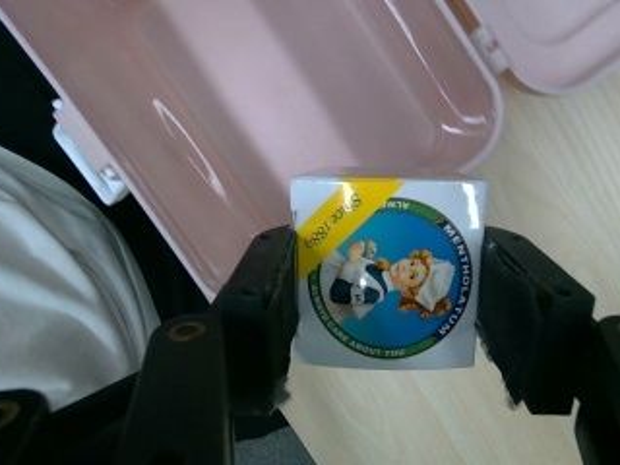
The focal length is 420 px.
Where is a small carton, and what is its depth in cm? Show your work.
Position in the image: (388, 227)
Opposite edges: (388, 177), (388, 369)
Size in the image = 369 - 177 = 192 px
True size: about 3.9 cm
Depth = focal length * true size / size in the image = 420 * 3.9 / 192 = 8.5 cm
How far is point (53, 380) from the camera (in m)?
0.313
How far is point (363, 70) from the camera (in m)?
0.296
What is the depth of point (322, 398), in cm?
33.5
